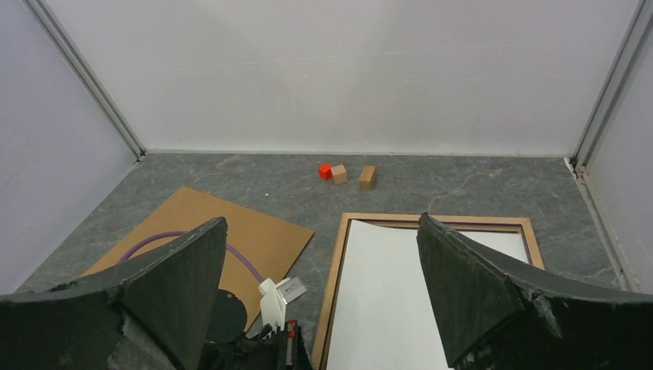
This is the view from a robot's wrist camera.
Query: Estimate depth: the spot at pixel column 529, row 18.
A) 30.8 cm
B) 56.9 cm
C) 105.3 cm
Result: B
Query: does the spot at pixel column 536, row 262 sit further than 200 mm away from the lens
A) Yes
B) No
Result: A
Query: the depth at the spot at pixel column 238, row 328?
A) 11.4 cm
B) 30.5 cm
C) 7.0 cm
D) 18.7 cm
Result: B
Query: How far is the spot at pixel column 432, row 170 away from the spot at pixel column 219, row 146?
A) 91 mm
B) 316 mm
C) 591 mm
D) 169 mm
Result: C
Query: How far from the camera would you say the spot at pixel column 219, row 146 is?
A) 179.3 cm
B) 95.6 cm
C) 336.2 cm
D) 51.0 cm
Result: B
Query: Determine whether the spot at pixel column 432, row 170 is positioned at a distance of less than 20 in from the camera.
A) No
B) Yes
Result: A
